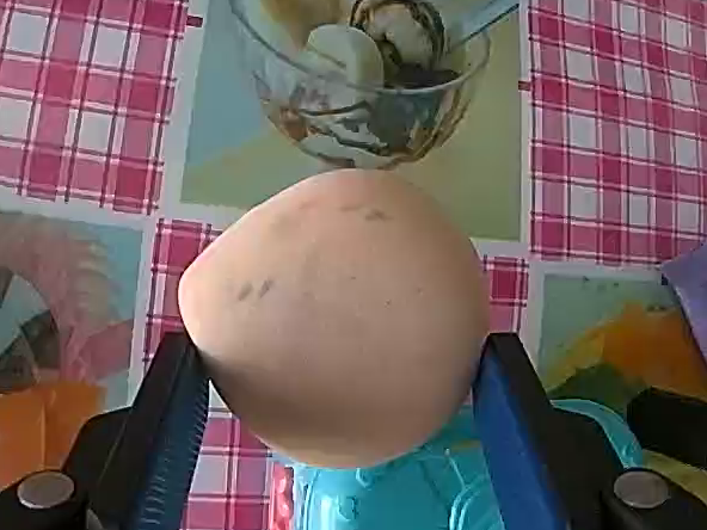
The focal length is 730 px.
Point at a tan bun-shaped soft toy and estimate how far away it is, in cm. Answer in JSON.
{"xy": [339, 312], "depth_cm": 10.3}
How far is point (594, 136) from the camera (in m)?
0.26
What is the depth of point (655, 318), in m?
0.25
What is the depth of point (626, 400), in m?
0.24
